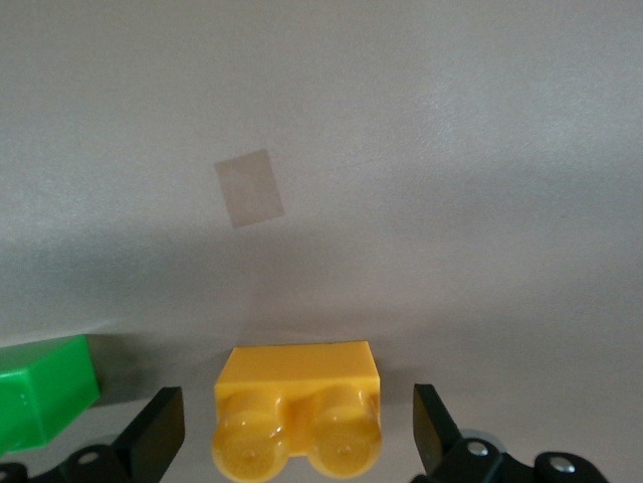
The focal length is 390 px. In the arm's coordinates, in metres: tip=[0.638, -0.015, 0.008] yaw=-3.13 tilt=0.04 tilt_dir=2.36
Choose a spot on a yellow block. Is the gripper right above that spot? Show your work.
Yellow block: at (298, 411)
Going straight down, the gripper lands at: (300, 393)
Gap right in the image ≈ 0.001 m
Gap up in the image ≈ 0.004 m
Image right, in the arm's axes = (cos(yaw), sin(yaw)) = (cos(-3.13), sin(-3.13)) = (-1.000, -0.012)
Image up, in the arm's axes = (-sin(yaw), cos(yaw)) = (0.012, -1.000)
Move = gap right × image right + gap up × image up = 0.001 × (-1.000, -0.012) + 0.004 × (0.012, -1.000) = (-0.001, -0.004) m
Goal = tip + move = (0.638, -0.015) + (-0.001, -0.004) = (0.637, -0.019) m
Length of the move = √((-0.001)² + (-0.004)²) = 0.004 m
Lined up (within 0.02 m)? 0.004 < 0.02, so yes
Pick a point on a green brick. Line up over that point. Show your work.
Green brick: at (43, 393)
Going straight down, the gripper lands at: (300, 393)
Gap right in the image ≈ -0.095 m
Gap up in the image ≈ 0.011 m
Image right, in the arm's axes = (cos(yaw), sin(yaw)) = (cos(-3.13), sin(-3.13)) = (-1.000, -0.012)
Image up, in the arm's axes = (-sin(yaw), cos(yaw)) = (0.012, -1.000)
Move = gap right × image right + gap up × image up = -0.095 × (-1.000, -0.012) + 0.011 × (0.012, -1.000) = (0.095, -0.010) m
Goal = tip + move = (0.638, -0.015) + (0.095, -0.010) = (0.733, -0.025) m
Length of the move = √(0.095² + (-0.010)²) = 0.096 m
Lined up to begin with (within 0.02 m)? 0.096 ≥ 0.02, so no
